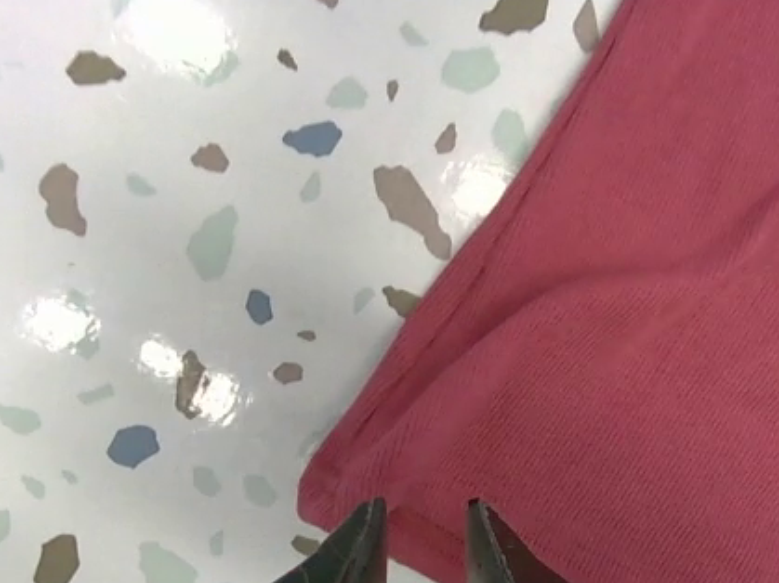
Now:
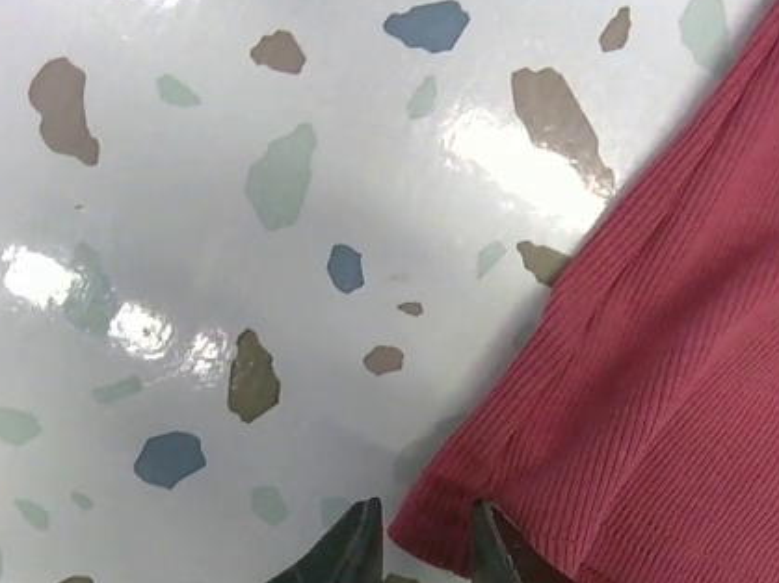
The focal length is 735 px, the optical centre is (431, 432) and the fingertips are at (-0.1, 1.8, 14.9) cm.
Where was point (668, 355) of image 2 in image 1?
[486, 367]
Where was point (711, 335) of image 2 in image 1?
[517, 352]
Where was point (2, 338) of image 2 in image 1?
[16, 357]
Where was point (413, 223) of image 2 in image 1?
[307, 275]
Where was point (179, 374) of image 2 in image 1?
[141, 382]
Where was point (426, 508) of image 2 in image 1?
[319, 482]
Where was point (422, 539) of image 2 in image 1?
[315, 507]
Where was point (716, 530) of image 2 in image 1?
[544, 501]
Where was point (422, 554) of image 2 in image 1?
[315, 519]
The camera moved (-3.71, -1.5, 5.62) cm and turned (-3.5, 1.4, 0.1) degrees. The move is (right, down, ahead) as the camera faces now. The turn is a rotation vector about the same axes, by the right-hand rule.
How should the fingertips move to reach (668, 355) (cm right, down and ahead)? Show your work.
Same point in image 1: (486, 367)
Lens distortion: small
With the camera's turn undone = (486, 367) rotated by (3.5, -1.4, -0.1) degrees = (468, 321)
Disparity in x = 468 − 668 = -200 px
Pixels from centre = 468 − 431 = 37 px
Depth = (focal length × move right − pixels from centre × move ahead) / disparity = (735 × (-3.71) − 37 × 5.62) / (-200) = (-2726.85 − 207.94) / (-200) = -2934.79 / (-200) = 14.7 cm
Right of the camera = (x − centre x) × depth / focal length = (668 − 431) × 14.7 / 735 = 4.7 cm
Down from the camera = (y − centre y) × depth / focal length = (355 − 432) × 14.7 / 735 = -1.5 cm
Offset = (right, down, depth) − fingertips = (4.7, -1.5, 14.7) − (-0.1, 1.8, 14.9) = (4.8, -3.3, -0.2) cm
Would closing now pinch that exact spot? no
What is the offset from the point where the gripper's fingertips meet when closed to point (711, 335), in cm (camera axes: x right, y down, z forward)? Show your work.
Same point in image 1: (517, 352)
Lens distortion: small
With the camera's turn undone = (517, 352) rotated by (3.5, -1.4, -0.1) degrees = (499, 306)
Disparity in x = 499 − 711 = -212 px
Pixels from centre = 499 − 431 = 68 px
Depth = (focal length × move right − pixels from centre × move ahead) / disparity = (735 × (-3.71) − 68 × 5.62) / (-212) = (-2726.85 − 382.16) / (-212) = -3109.01 / (-212) = 14.7 cm
Right of the camera = (x − centre x) × depth / focal length = (711 − 431) × 14.7 / 735 = 5.6 cm
Down from the camera = (y − centre y) × depth / focal length = (335 − 432) × 14.7 / 735 = -1.9 cm
Offset = (right, down, depth) − fingertips = (5.6, -1.9, 14.7) − (-0.1, 1.8, 14.9) = (5.7, -3.7, -0.2) cm
Would closing now pinch that exact spot? no
